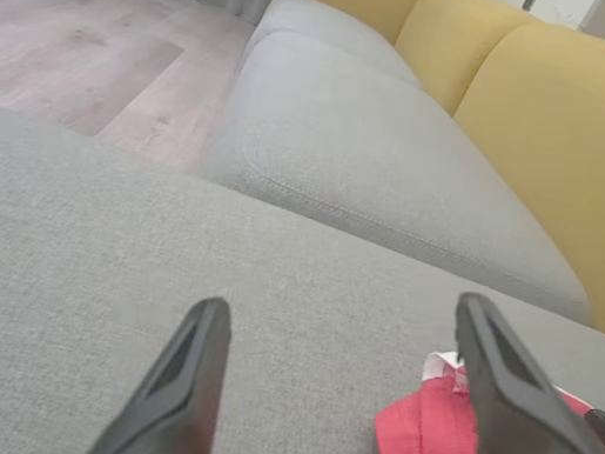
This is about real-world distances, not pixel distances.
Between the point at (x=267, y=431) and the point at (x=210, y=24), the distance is 3006 mm.
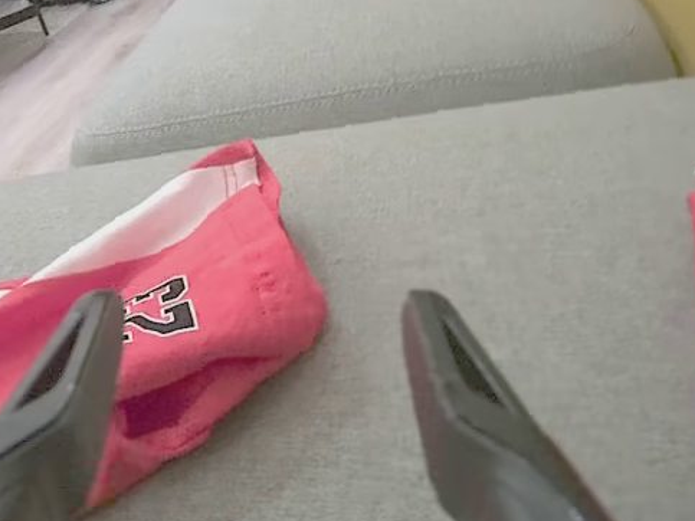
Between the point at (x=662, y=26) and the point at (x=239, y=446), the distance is 593 mm.
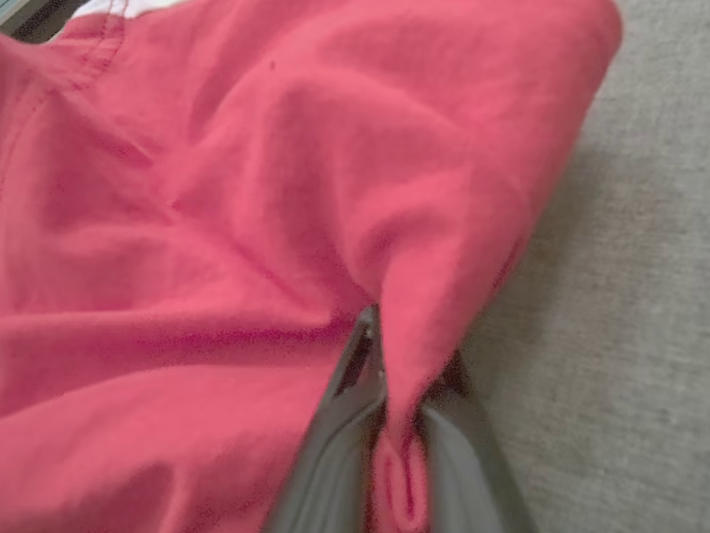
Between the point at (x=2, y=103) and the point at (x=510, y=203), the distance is 145 mm.
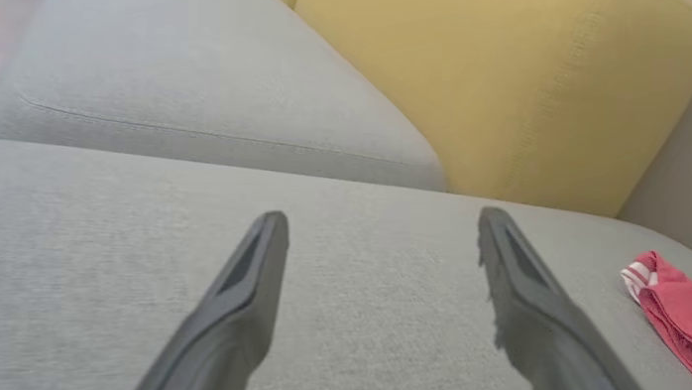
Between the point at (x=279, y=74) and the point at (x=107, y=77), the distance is 221 mm.
